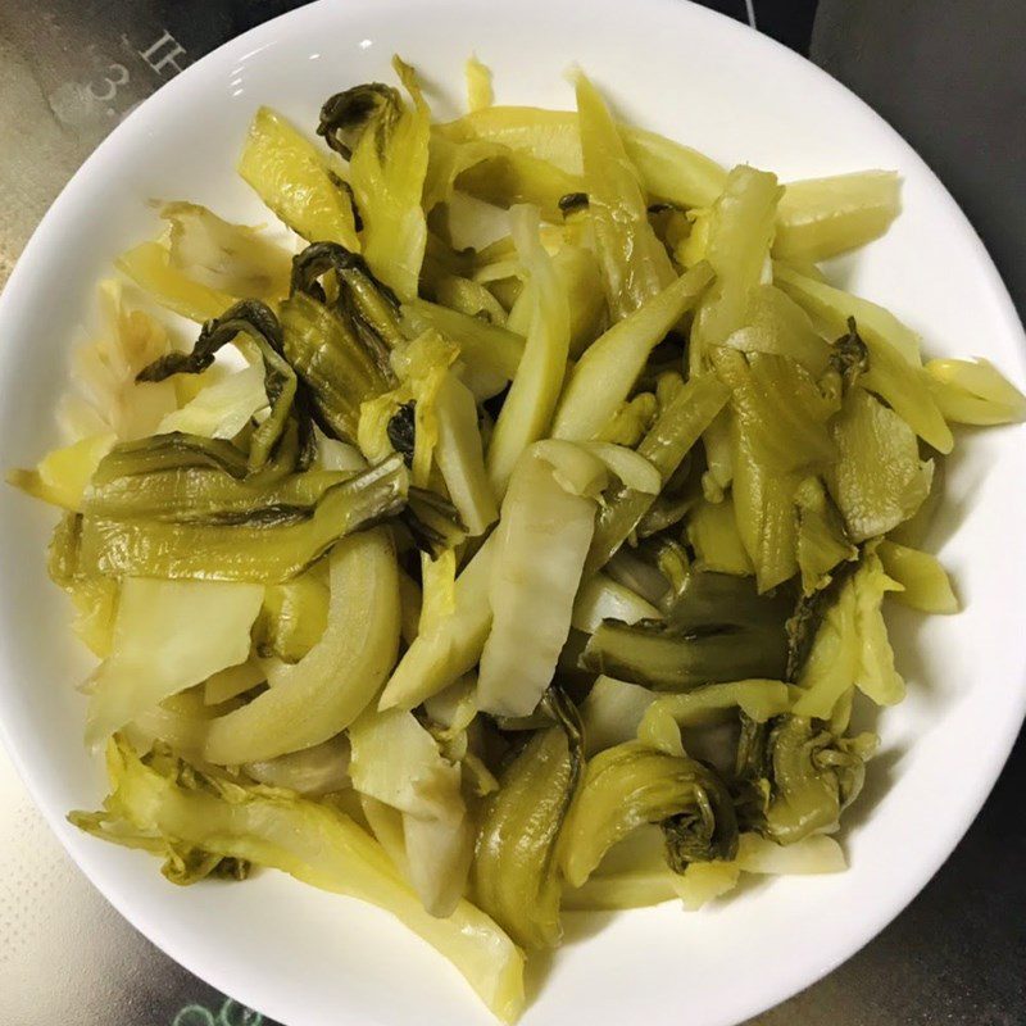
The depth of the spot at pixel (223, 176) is 36.3 centimetres.
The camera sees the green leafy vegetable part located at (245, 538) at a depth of 31.5 centimetres.
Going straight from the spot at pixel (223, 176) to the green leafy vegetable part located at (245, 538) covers 9.5 centimetres.
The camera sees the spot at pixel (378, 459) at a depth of 30.9 centimetres.
